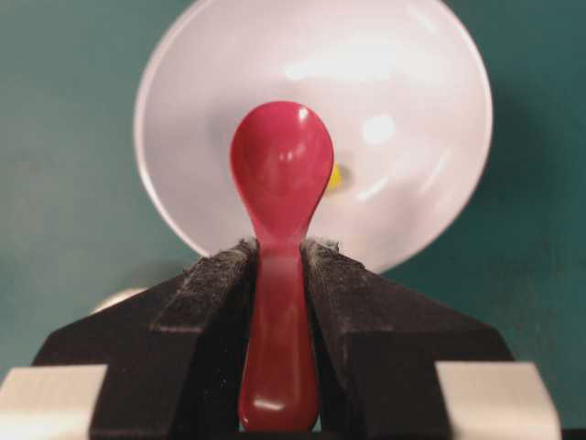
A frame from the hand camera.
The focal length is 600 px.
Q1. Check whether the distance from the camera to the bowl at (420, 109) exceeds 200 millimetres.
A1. yes

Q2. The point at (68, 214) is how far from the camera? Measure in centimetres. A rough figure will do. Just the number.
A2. 33

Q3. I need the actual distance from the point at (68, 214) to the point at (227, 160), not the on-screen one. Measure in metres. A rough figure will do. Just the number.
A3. 0.10

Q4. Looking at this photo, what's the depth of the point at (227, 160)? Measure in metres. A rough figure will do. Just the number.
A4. 0.30

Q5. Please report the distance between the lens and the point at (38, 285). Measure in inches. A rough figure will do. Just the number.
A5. 13

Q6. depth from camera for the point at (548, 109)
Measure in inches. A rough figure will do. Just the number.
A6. 12

